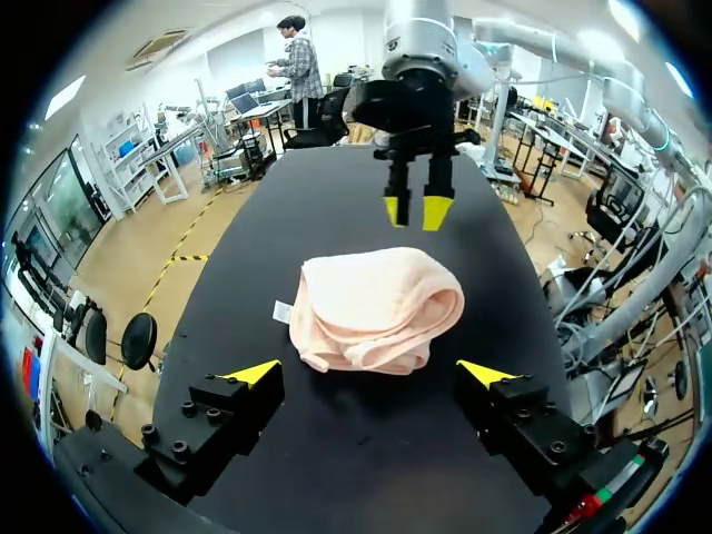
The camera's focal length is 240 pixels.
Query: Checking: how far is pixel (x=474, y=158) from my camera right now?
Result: approximately 211.0 centimeters
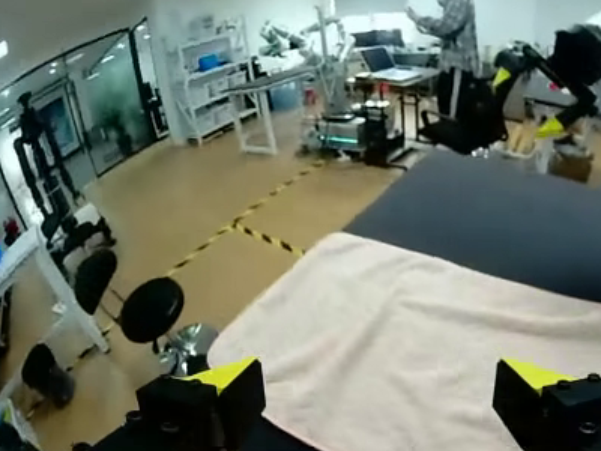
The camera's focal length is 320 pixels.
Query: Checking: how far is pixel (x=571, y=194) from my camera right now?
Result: approximately 52.1 centimeters
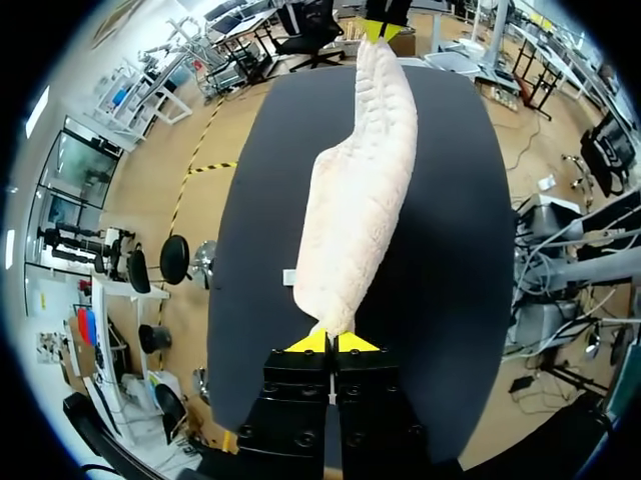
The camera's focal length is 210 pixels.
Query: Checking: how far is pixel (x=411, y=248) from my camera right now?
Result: approximately 37.6 centimeters
